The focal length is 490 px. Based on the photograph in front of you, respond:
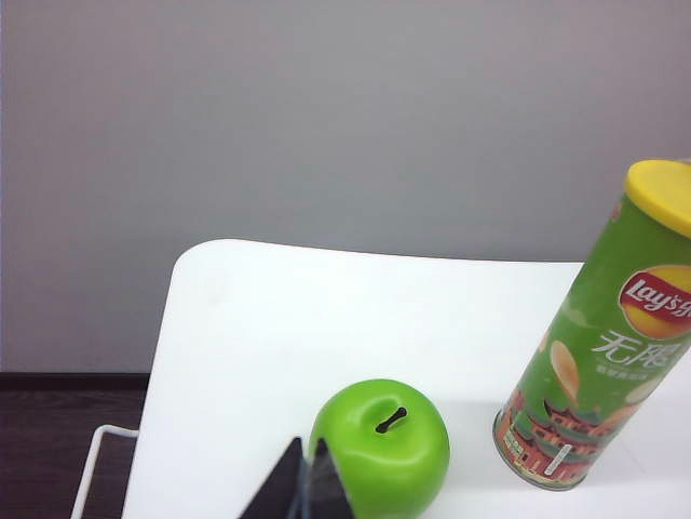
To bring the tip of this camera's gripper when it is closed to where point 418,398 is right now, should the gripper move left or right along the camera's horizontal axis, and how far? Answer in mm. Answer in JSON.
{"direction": "right", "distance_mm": 47}

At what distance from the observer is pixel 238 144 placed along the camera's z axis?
0.77m

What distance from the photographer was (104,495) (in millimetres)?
947

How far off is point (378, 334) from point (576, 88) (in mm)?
583

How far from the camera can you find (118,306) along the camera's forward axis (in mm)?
957

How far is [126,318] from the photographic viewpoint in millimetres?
978

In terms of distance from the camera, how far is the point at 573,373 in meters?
0.27

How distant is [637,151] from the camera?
2.813 feet

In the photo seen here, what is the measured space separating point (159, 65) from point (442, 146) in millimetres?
440

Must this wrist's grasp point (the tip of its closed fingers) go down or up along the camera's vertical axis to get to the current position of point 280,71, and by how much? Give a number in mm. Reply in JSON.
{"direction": "up", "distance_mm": 307}

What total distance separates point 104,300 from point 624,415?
916mm

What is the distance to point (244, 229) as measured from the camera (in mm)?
873

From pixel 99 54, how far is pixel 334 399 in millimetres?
615

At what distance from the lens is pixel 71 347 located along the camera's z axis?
1011 millimetres

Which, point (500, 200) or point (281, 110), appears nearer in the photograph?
point (281, 110)

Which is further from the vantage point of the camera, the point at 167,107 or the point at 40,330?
the point at 40,330

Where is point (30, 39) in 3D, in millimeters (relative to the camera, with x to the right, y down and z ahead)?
(-424, -289, 640)

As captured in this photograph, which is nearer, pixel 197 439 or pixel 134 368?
pixel 197 439

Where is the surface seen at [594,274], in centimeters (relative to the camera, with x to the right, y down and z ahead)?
(12.2, 0.7, 25.1)

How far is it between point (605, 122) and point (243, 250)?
65.9 cm

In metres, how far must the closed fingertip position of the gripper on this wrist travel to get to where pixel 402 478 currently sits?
0.17

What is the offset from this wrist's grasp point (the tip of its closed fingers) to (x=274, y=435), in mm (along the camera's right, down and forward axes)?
(-44, 77, 231)

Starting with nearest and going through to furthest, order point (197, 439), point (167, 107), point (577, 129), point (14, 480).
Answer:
point (197, 439) < point (167, 107) < point (577, 129) < point (14, 480)

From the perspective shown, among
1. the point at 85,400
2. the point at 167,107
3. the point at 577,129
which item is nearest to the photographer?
the point at 167,107

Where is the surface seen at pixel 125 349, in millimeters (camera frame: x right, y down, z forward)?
(-480, 186, 1032)

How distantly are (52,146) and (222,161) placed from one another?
0.810 feet

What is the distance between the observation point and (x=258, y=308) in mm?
415
